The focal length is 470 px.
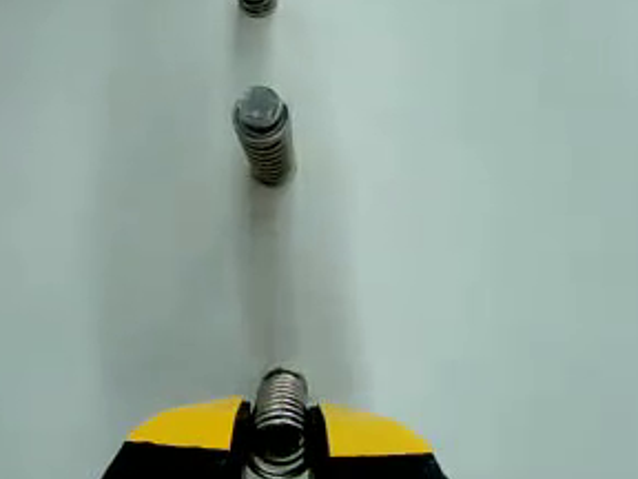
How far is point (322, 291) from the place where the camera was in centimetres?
16.8

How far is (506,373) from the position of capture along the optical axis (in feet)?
0.547

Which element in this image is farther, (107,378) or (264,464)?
(107,378)

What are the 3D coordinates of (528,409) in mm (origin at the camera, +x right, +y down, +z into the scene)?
(83, 69, 165)

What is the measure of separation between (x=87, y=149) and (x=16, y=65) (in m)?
0.063

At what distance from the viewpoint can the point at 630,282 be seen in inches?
6.81

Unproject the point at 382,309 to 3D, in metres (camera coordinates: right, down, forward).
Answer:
(0.023, 0.025, 0.168)

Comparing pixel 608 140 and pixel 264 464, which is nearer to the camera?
pixel 264 464

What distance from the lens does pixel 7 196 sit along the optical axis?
0.166 meters

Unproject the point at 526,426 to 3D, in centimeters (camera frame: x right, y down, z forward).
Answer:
(8.3, 7.6, 16.5)

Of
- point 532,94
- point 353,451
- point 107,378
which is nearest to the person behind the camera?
point 353,451

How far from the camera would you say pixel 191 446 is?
0.274 feet

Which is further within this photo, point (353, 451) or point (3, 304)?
point (3, 304)

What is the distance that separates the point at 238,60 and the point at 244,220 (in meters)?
0.065

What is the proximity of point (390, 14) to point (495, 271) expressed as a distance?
114 millimetres

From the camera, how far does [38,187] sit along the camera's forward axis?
0.549ft

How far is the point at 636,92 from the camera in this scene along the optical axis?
0.184 m

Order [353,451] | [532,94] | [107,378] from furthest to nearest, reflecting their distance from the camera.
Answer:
[532,94], [107,378], [353,451]

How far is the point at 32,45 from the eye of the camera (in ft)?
0.573

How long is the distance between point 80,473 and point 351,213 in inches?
5.87

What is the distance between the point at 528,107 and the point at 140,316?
176mm

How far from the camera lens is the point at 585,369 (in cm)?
16.8

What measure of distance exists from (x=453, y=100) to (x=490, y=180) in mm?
35
